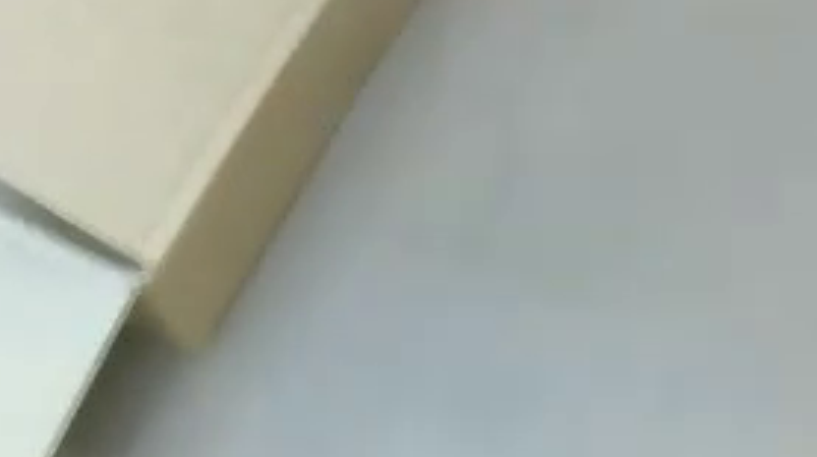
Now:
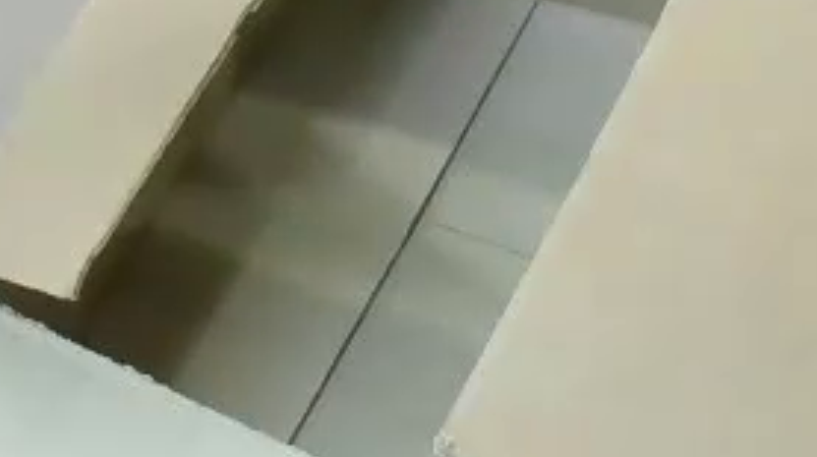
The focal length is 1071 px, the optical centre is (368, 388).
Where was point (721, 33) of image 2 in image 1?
out of view
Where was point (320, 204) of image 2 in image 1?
out of view
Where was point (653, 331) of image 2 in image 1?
out of view
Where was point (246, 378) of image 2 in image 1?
out of view
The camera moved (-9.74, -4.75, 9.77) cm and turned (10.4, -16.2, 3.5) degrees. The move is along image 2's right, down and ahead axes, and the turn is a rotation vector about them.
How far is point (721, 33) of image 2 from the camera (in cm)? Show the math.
Same point in image 1: out of view, so can't triangulate
Estimated depth ≈ 27.4 cm
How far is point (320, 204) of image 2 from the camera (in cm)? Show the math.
Same point in image 1: out of view, so can't triangulate
Estimated depth ≈ 45.4 cm
